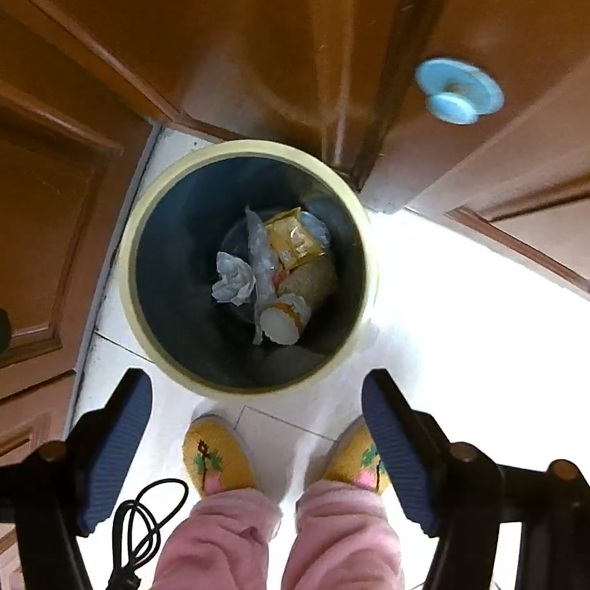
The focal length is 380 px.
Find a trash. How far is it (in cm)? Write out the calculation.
Location: (236, 285)
Opposite edges: (231, 302), (237, 257)
Size in pixels = sqrt((237 - 231)**2 + (302 - 257)**2) = 45 px
True size ~ 6.7 cm
Distance from the camera = focal length * true size / size in pixels = 380 * 6.7 / 45 = 56.6 cm
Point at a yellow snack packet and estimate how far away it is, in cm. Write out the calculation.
Location: (291, 240)
Opposite edges: (277, 214), (305, 262)
Size in pixels = sqrt((305 - 277)**2 + (262 - 214)**2) = 56 px
True size ~ 7.5 cm
Distance from the camera = focal length * true size / size in pixels = 380 * 7.5 / 56 = 50.9 cm
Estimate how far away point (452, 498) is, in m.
0.062
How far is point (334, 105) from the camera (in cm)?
23.4
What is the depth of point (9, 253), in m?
0.355
